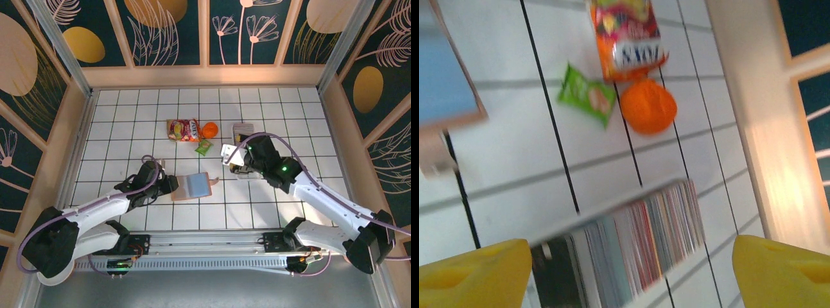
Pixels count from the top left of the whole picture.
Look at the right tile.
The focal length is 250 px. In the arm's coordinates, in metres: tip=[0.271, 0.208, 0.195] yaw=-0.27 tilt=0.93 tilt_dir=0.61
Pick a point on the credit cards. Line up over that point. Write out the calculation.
Credit cards: pixel (637, 246)
Going straight down, the gripper lands at: (500, 227)
Error right in the picture ≈ 0.115 m
Error up in the picture ≈ -0.023 m
Picture right, in the arm's axes = (cos(yaw), sin(yaw)) = (cos(-0.27), sin(-0.27)) = (0.964, -0.267)
Picture up, in the arm's axes = (-sin(yaw), cos(yaw)) = (0.267, 0.964)
Move = error right × picture right + error up × picture up = 0.115 × (0.964, -0.267) + (-0.023) × (0.267, 0.964) = (0.105, -0.053) m
Goal = tip + move = (0.271, 0.208) + (0.105, -0.053) = (0.376, 0.155) m
Distance to move = √(0.105² + (-0.053)²) = 0.118 m
Lined up before the move (within 0.02 m)? 0.118 ≥ 0.02, so no
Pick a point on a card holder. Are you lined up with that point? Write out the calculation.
Card holder: pixel (445, 70)
Going straight down, the gripper lands at: (500, 227)
Error right in the picture ≈ -0.056 m
Error up in the picture ≈ 0.134 m
Picture right, in the arm's axes = (cos(yaw), sin(yaw)) = (cos(-0.27), sin(-0.27)) = (0.964, -0.267)
Picture up, in the arm's axes = (-sin(yaw), cos(yaw)) = (0.267, 0.964)
Move = error right × picture right + error up × picture up = -0.056 × (0.964, -0.267) + 0.134 × (0.267, 0.964) = (-0.018, 0.144) m
Goal = tip + move = (0.271, 0.208) + (-0.018, 0.144) = (0.253, 0.352) m
Distance to move = √((-0.018)² + 0.144²) = 0.145 m
Lined up (within 0.02 m)? 0.145 ≥ 0.02, so no
